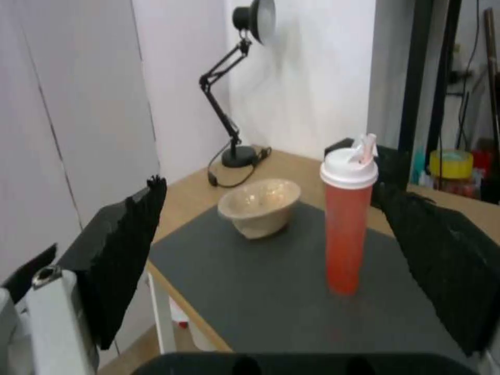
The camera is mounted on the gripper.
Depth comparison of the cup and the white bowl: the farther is the white bowl.
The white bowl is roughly 18.1 centimeters across.
